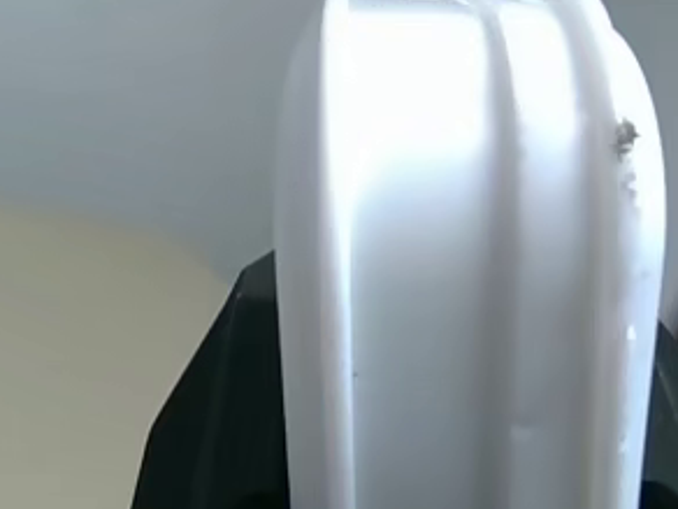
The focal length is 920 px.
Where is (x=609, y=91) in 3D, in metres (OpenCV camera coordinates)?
(0.022, -0.013, 0.072)

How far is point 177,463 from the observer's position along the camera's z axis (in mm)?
83

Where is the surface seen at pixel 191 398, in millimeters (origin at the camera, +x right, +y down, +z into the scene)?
(-14, 14, 90)

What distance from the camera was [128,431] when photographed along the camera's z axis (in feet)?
2.511

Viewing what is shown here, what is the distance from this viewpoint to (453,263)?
0.238 feet

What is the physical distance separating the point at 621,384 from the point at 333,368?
0.023m

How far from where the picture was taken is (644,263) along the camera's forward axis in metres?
0.071

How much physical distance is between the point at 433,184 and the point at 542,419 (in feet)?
0.069

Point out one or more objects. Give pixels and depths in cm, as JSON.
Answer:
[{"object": "white pencil case", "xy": [465, 300], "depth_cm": 7.3}]

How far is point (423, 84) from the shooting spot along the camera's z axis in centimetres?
7.4

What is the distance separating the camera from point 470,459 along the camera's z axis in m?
0.075

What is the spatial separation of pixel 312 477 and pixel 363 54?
0.035 m

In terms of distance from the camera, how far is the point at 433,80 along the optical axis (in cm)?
7.5

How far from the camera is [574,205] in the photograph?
7.1 centimetres
